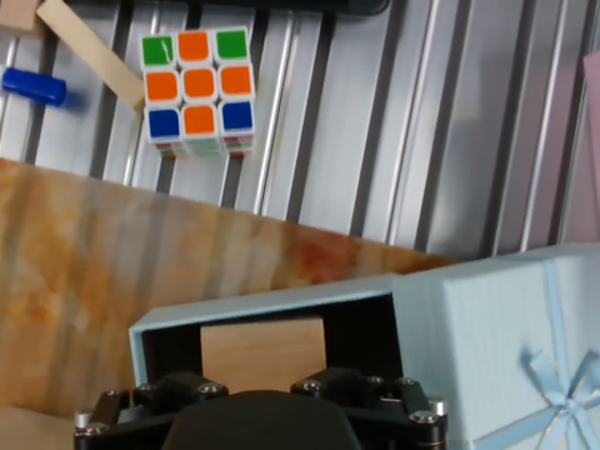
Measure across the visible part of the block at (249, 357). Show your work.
Physical span ≈ 5.9 cm
Opposite edges: (203, 361), (324, 352)
Span in the image = √((324 - 203)² + (361 - 352)²) = 121 px
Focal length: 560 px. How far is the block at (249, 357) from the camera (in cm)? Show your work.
Depth = focal length × physical span / span in the image = 560 × 5.9 / 121 = 27.3 cm
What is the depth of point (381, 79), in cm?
34.3
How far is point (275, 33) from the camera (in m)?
0.340
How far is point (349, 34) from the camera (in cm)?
34.2
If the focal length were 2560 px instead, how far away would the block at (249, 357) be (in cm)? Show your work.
Depth = focal length × physical span / span in the image = 2560 × 5.9 / 121 = 124.8 cm
